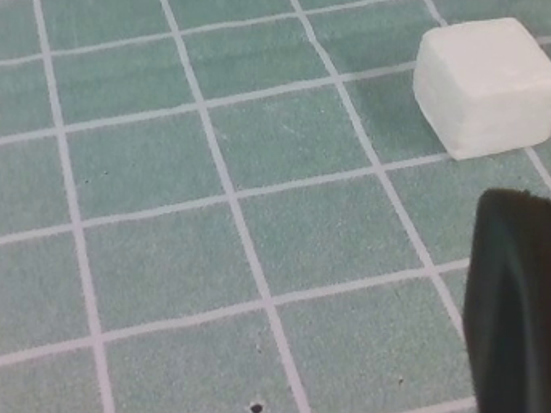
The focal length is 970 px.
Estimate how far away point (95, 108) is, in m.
0.348
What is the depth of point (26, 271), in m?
0.296
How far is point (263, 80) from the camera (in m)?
0.354
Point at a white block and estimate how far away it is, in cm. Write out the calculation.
Location: (484, 82)
Opposite edges: (475, 22), (501, 151)
Span in pixels = √((501 − 475)² + (151 − 22)²) = 132 px
Physical span ≈ 4.3 cm
Distance = focal length × physical span ÷ span in pixels = 970 × 4.3 ÷ 132 = 31.6 cm
